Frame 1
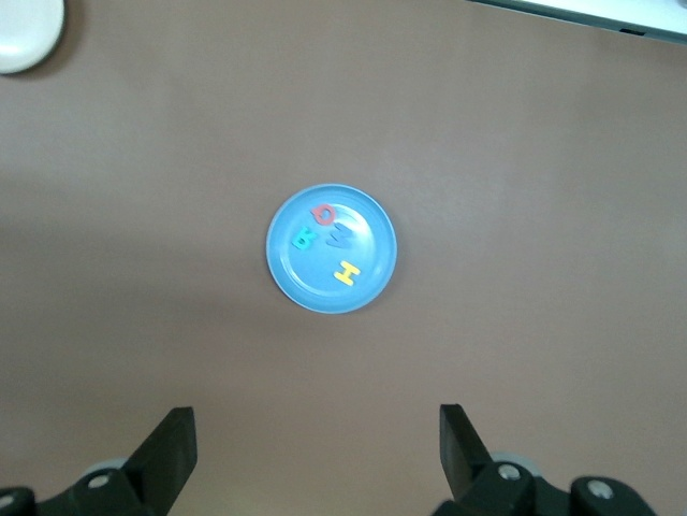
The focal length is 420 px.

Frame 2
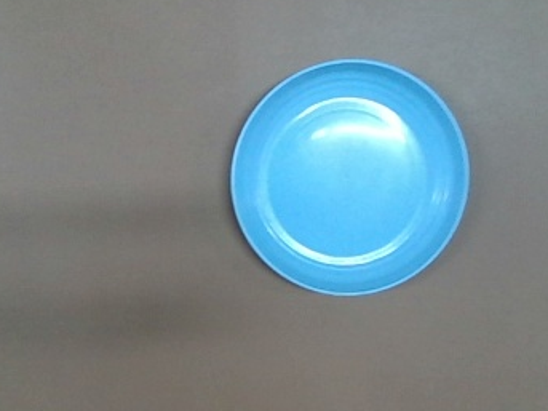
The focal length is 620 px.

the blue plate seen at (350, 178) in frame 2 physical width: 19.8 cm
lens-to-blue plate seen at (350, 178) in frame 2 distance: 53.3 cm
